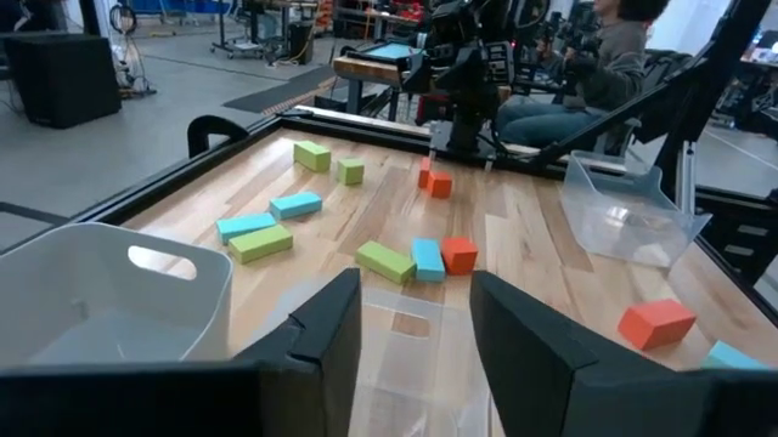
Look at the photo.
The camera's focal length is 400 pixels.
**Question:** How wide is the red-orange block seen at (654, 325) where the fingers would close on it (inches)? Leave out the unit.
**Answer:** 1.6

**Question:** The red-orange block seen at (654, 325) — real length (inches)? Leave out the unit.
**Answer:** 2.8

